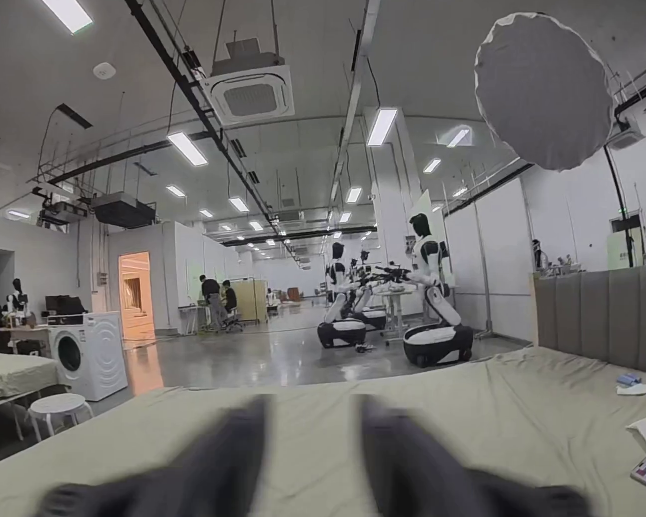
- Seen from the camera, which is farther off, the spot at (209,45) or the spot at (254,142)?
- The spot at (254,142).
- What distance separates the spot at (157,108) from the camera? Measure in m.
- It's 5.10 meters away.
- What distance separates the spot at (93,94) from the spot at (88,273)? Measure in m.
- Roughly 4.57 meters.
